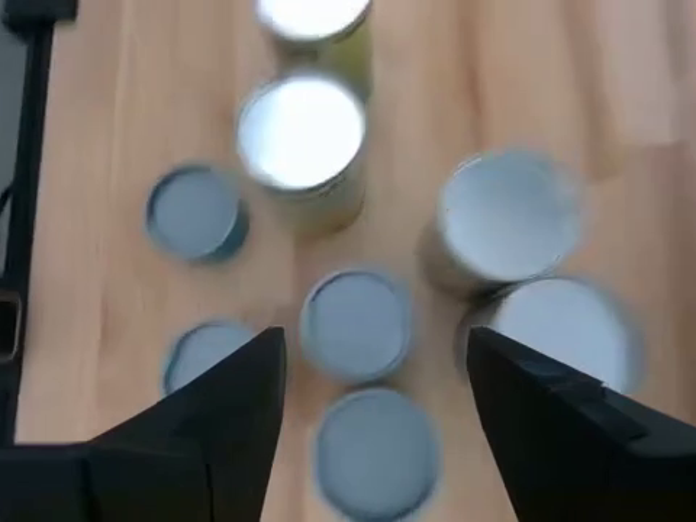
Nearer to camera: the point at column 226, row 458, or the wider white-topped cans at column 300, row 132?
point at column 226, row 458
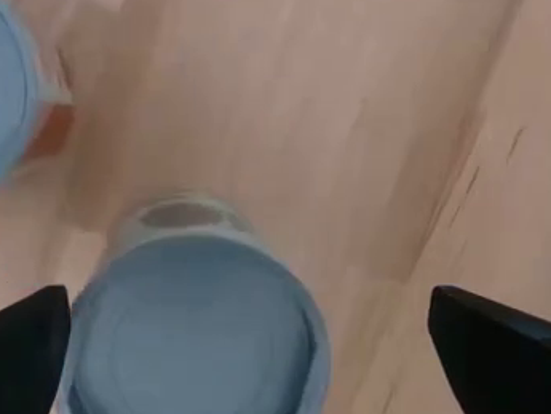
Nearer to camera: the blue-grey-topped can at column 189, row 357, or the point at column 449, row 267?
blue-grey-topped can at column 189, row 357
